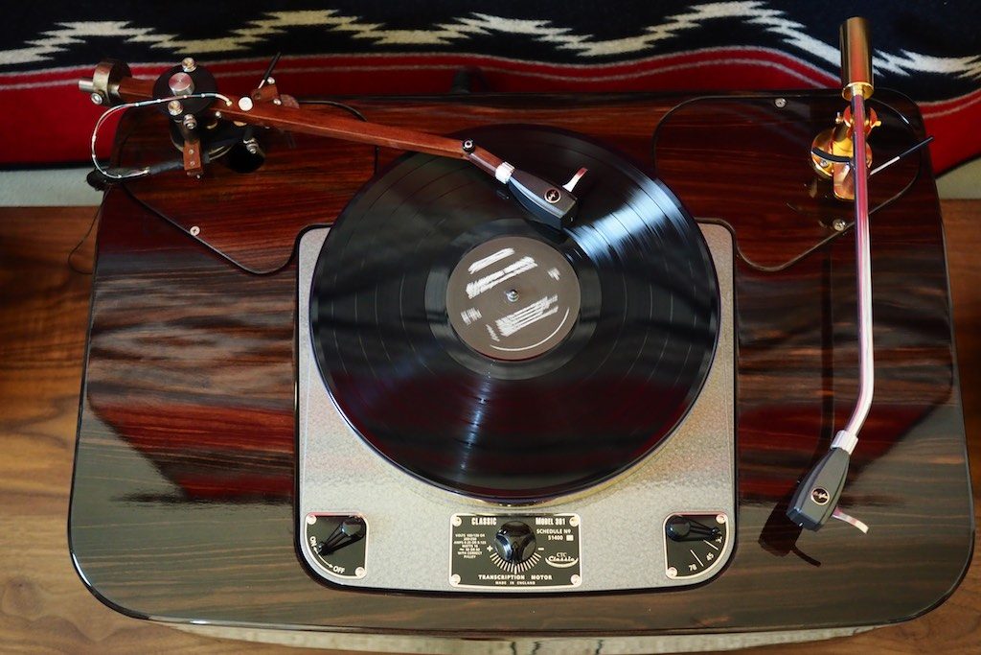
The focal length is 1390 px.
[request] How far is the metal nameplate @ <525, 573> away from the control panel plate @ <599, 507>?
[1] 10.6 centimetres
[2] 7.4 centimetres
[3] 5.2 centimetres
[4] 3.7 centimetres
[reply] 2
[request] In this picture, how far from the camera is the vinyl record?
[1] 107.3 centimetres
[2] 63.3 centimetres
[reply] 1
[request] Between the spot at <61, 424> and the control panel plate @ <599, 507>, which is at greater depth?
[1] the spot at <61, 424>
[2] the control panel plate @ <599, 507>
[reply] 1
